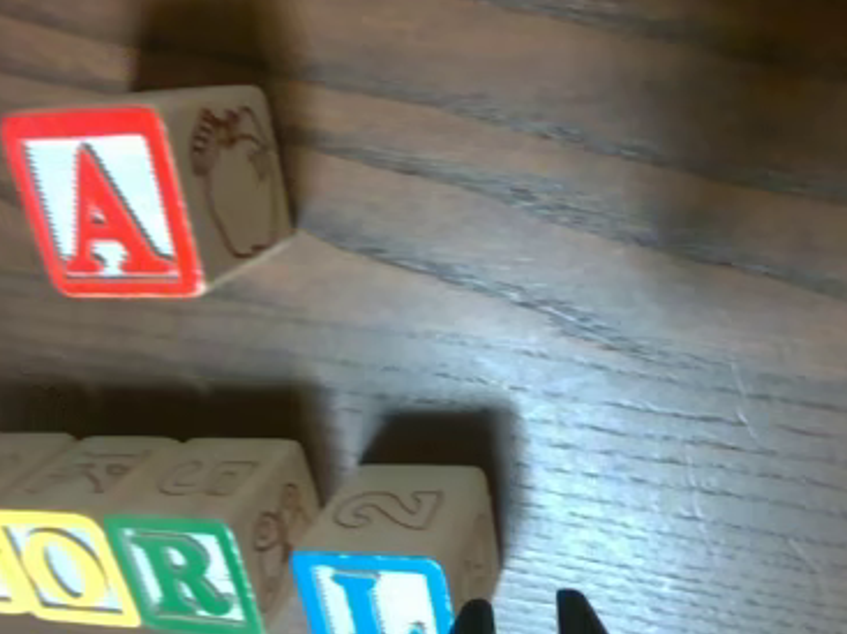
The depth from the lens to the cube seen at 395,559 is 13.2cm.
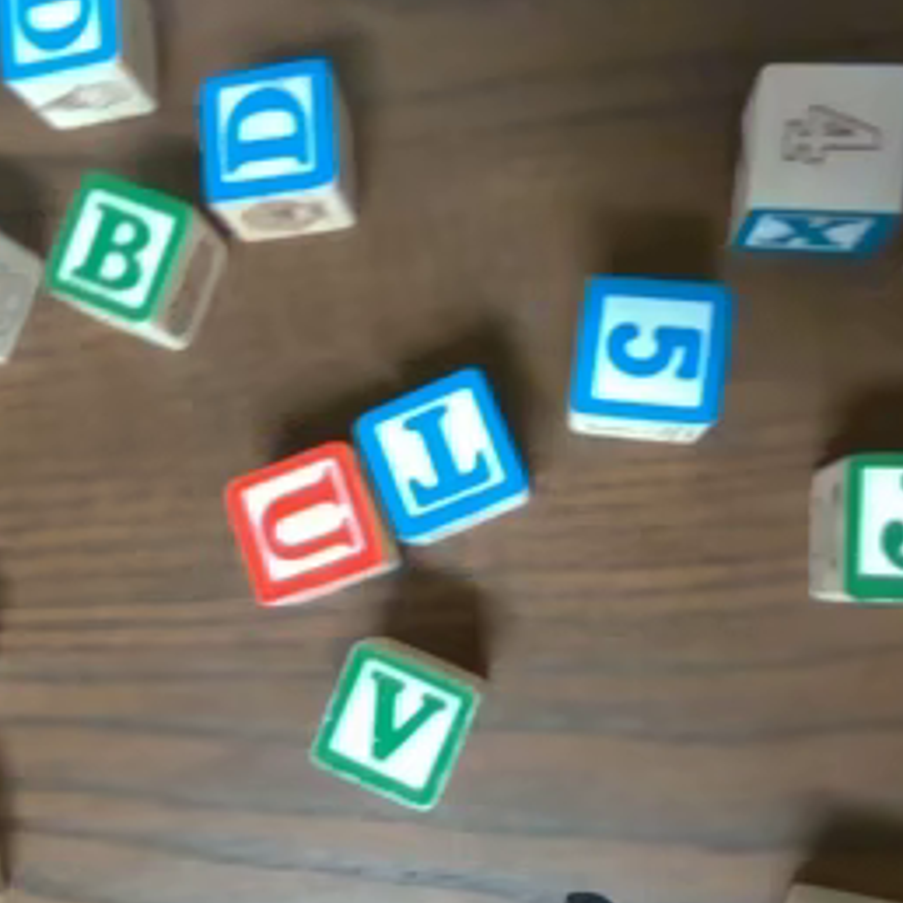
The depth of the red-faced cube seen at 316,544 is 25.6cm.
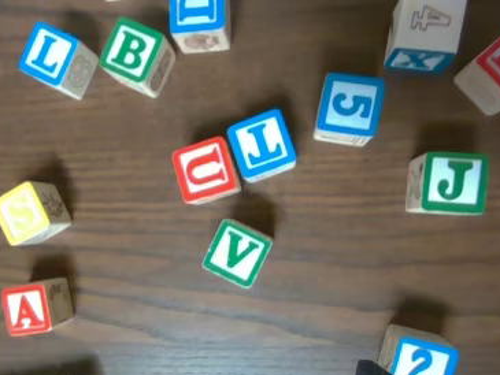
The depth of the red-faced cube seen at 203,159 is 24.4cm.
